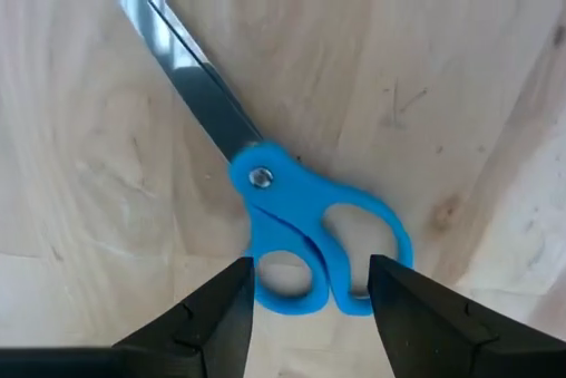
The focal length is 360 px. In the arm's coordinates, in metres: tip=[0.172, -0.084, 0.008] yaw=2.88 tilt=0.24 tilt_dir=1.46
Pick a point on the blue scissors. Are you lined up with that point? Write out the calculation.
Blue scissors: at (299, 228)
Where the gripper would land: (305, 253)
Error right in the picture ≈ -0.003 m
Error up in the picture ≈ 0.010 m
Picture right, in the arm's axes = (cos(yaw), sin(yaw)) = (cos(2.88), sin(2.88)) = (-0.966, 0.259)
Picture up, in the arm's axes = (-sin(yaw), cos(yaw)) = (-0.259, -0.966)
Move = error right * picture right + error up * picture up = -0.003 * (-0.966, 0.259) + 0.010 * (-0.259, -0.966) = (0.000, -0.010) m
Target = tip + move = (0.172, -0.084) + (0.000, -0.010) = (0.172, -0.094) m
Distance to move = sqrt(0.000^2 + (-0.010)^2) = 0.010 m
Lined up (within 0.02 m)? 0.010 < 0.02, so yes
